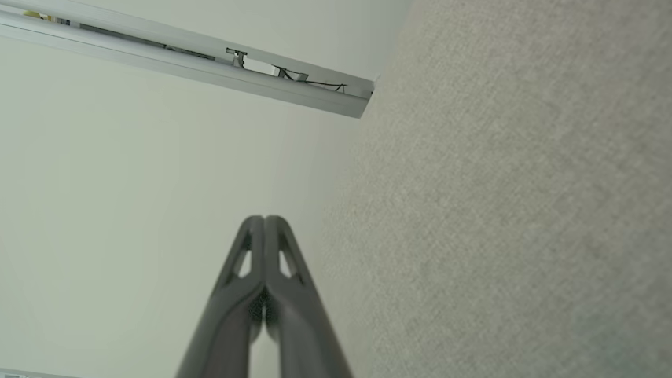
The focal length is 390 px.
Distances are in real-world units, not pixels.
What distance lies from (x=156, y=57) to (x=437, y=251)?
0.579 metres

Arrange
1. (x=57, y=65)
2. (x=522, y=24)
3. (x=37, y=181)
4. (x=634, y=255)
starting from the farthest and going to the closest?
(x=37, y=181) → (x=57, y=65) → (x=522, y=24) → (x=634, y=255)

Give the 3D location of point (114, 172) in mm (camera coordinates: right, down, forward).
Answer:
(-431, -35, 697)

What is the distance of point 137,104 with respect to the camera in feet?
2.106

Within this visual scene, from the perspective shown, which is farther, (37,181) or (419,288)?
(37,181)

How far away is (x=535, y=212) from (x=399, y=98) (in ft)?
0.558

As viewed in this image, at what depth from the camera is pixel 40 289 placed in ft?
2.665

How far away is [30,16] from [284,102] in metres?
0.435

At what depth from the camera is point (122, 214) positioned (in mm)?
746

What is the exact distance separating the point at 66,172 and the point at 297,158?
45.4cm

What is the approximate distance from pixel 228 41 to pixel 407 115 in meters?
0.440

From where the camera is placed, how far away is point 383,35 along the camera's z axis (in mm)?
662

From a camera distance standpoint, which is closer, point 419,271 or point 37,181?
point 419,271

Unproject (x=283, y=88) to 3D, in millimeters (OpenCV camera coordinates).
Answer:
(-93, -176, 678)

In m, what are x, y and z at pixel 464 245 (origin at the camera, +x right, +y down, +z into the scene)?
(0.063, 0.029, 0.206)

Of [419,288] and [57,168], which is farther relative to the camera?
[57,168]

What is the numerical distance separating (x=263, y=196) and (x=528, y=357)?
667mm

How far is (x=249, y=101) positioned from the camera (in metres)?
0.679

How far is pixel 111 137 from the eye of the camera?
662mm

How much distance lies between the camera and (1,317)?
83.9cm

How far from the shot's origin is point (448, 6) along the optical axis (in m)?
0.277

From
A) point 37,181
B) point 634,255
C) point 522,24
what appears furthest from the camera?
point 37,181

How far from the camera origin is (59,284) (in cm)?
81.4
